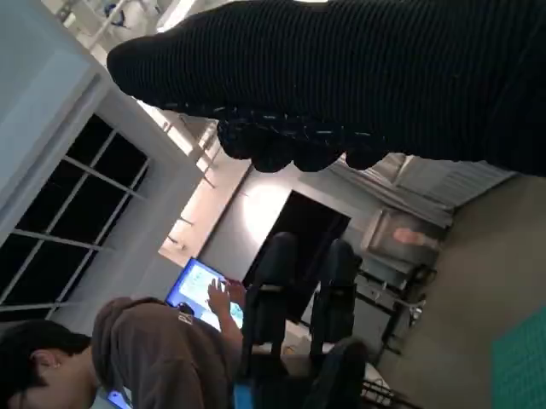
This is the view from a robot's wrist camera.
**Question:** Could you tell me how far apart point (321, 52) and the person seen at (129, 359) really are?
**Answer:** 69.7 centimeters

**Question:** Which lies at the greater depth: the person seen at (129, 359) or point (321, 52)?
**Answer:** the person seen at (129, 359)

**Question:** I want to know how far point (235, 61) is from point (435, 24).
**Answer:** 4.0 centimeters

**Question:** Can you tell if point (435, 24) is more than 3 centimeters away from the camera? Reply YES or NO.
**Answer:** YES

